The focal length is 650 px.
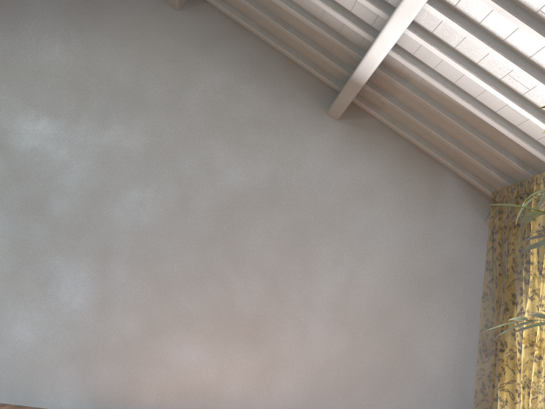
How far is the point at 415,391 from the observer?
6.45 meters

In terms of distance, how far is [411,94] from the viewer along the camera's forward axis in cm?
573

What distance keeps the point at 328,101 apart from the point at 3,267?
3614 millimetres

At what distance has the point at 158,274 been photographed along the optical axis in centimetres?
635

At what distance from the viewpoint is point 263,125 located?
6685mm

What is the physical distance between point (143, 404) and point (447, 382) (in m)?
2.99

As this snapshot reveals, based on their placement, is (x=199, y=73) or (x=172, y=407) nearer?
(x=172, y=407)

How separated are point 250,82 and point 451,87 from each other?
2.24m

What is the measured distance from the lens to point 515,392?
21.6 metres

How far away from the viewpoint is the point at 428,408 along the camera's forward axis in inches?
254

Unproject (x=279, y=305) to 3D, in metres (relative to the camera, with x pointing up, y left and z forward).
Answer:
(-1.00, -0.07, 6.43)

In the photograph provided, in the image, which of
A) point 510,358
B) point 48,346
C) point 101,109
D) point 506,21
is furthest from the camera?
point 510,358

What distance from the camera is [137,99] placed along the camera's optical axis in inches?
259

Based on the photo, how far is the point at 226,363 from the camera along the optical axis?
6.29m

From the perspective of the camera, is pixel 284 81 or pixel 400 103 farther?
pixel 284 81

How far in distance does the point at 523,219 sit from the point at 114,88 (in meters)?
5.32

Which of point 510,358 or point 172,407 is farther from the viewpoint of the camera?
point 510,358

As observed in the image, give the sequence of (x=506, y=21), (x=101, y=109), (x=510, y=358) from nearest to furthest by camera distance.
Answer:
(x=506, y=21)
(x=101, y=109)
(x=510, y=358)

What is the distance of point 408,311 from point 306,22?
9.87ft

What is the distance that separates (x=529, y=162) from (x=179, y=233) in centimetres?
332

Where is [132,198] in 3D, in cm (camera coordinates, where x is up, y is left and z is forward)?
(6, 138, 643)

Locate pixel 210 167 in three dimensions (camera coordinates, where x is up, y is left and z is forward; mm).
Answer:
(377, 621, 6562)

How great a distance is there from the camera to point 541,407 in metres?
20.8
